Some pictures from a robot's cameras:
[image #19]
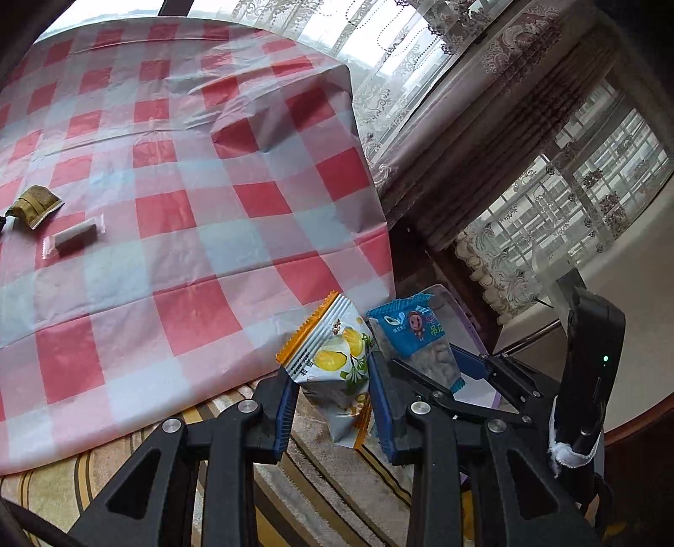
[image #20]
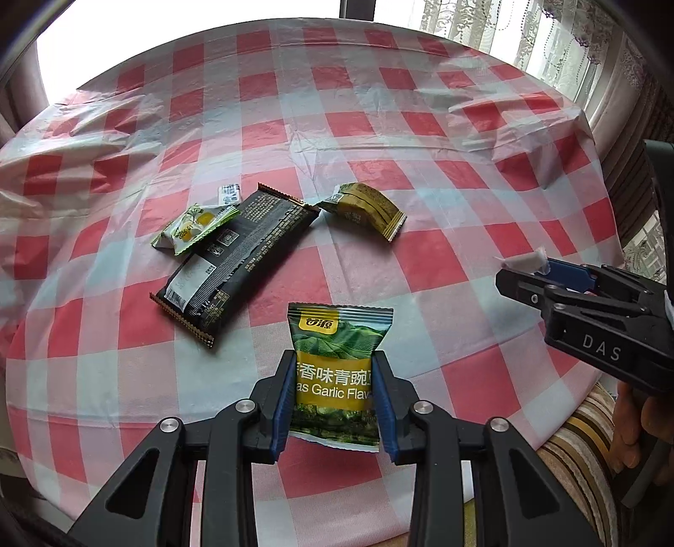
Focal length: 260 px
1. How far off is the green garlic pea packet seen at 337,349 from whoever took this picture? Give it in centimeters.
Approximately 11.6 cm.
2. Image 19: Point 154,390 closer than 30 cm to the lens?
Yes.
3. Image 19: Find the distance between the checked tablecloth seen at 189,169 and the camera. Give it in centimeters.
Approximately 24.1 cm.
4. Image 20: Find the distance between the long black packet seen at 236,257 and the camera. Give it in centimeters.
Approximately 17.0 cm.
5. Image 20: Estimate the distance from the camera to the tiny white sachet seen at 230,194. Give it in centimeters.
Approximately 20.2 cm.
